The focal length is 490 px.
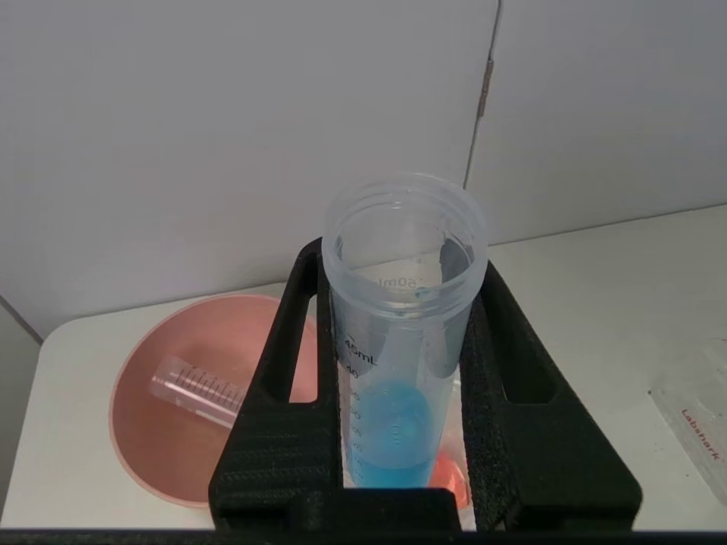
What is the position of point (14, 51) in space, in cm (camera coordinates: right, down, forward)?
(-19.4, -12.3, 26.2)

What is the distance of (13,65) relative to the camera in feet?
0.877

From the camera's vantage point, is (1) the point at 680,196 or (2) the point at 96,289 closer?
(2) the point at 96,289

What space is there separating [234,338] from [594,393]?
0.290 meters

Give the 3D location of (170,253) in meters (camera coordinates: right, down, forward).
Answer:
(-0.162, -0.016, 0.404)

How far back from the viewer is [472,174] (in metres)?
0.418

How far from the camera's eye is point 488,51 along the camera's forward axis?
33.2cm

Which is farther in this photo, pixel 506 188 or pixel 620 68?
pixel 506 188

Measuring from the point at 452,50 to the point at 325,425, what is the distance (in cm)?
31.1

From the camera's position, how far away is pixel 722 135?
45.1 cm

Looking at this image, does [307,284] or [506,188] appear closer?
[307,284]

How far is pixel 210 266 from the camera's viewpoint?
42.7cm

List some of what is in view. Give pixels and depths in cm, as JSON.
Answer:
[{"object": "tube", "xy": [400, 362], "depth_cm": 10.4}]

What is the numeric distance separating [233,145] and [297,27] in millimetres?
92

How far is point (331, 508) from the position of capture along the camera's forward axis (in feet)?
0.200

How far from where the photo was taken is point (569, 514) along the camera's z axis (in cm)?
6.4

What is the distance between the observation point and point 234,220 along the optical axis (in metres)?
0.393

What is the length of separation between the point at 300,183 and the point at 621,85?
261 millimetres
